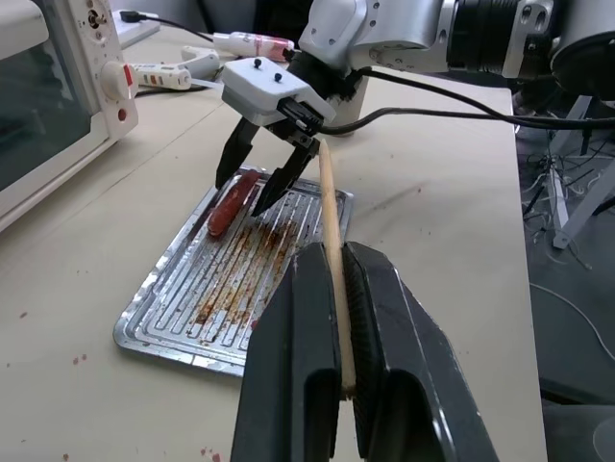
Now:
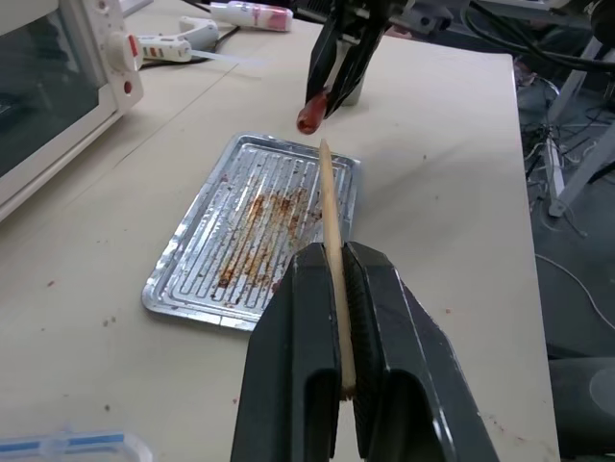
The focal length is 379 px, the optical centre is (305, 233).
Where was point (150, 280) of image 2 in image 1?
[124, 314]
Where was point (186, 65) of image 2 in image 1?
[185, 93]
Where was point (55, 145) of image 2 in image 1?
[42, 172]
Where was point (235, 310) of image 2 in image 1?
[211, 348]
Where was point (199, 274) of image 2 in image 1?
[177, 309]
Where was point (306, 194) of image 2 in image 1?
[295, 228]
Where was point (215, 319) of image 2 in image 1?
[188, 357]
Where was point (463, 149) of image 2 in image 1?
[459, 183]
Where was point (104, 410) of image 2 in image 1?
[62, 458]
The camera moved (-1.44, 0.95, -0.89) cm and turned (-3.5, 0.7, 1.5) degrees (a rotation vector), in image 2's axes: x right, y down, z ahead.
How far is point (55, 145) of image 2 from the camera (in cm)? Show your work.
Match in image 1: (42, 172)
Lens distortion: small
Without the rotation = (42, 172) rotated by (3.5, -0.7, -1.5) degrees = (30, 154)
Disparity in x = 30 − 55 = -25 px
Pixels from centre = 30 − 305 = -275 px
Depth = (focal length × move right − pixels from centre × move ahead) ÷ disparity = (379 × (-1.44) − (-275) × (-0.89)) ÷ (-25) = (-545.76 − 244.75) ÷ (-25) = -790.51 ÷ (-25) = 31.6 cm
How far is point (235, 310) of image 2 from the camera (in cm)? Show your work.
Match in image 1: (211, 348)
Lens distortion: small
Without the rotation = (211, 348) rotated by (3.5, -0.7, -1.5) degrees = (210, 326)
Disparity in x = 210 − 235 = -25 px
Pixels from centre = 210 − 305 = -95 px
Depth = (focal length × move right − pixels from centre × move ahead) ÷ disparity = (379 × (-1.44) − (-95) × (-0.89)) ÷ (-25) = (-545.76 − 84.55) ÷ (-25) = -630.31 ÷ (-25) = 25.2 cm
